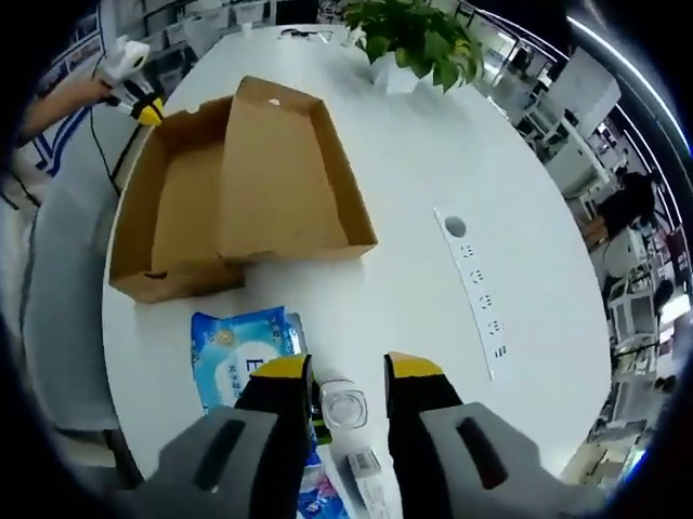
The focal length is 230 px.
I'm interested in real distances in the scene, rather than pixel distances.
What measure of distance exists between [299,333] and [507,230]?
405 millimetres

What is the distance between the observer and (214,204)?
0.288 meters

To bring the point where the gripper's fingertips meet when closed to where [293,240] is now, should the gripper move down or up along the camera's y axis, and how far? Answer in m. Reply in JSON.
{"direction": "up", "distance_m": 0.071}

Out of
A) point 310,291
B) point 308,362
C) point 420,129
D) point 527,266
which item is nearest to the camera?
point 308,362

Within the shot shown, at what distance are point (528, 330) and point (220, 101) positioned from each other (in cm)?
64.8

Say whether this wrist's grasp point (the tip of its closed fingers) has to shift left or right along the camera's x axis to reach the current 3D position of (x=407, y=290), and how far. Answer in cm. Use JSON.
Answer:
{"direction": "right", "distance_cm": 6.6}

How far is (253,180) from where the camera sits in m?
0.231

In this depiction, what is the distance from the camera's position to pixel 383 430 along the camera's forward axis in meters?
0.208

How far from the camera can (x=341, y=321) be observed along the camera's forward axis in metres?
0.256

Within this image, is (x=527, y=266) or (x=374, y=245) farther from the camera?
(x=527, y=266)

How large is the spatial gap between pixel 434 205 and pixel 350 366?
27.3 cm

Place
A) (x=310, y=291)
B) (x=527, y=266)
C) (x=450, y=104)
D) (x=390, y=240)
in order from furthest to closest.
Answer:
(x=450, y=104) → (x=527, y=266) → (x=390, y=240) → (x=310, y=291)

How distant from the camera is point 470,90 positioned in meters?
0.673

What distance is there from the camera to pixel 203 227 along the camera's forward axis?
272 millimetres

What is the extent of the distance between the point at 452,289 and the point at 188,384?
0.369 m

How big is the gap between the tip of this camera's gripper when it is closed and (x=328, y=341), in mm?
129

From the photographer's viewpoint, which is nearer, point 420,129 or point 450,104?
point 420,129

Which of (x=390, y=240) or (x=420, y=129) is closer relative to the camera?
(x=390, y=240)

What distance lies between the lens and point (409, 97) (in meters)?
0.503

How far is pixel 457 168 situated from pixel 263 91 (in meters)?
0.394

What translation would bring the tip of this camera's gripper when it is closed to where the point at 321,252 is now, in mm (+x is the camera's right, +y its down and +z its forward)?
(-36, -58, 82)

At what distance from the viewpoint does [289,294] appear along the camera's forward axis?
0.260m

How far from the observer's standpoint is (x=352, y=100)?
0.448 m

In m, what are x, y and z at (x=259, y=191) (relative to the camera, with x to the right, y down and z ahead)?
(-0.096, -0.070, 0.230)

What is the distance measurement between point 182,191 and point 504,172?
68.2cm

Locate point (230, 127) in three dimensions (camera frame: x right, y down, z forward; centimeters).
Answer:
(-15.6, -17.2, 23.9)

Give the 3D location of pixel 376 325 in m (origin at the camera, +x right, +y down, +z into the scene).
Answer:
(0.034, 0.084, 0.260)
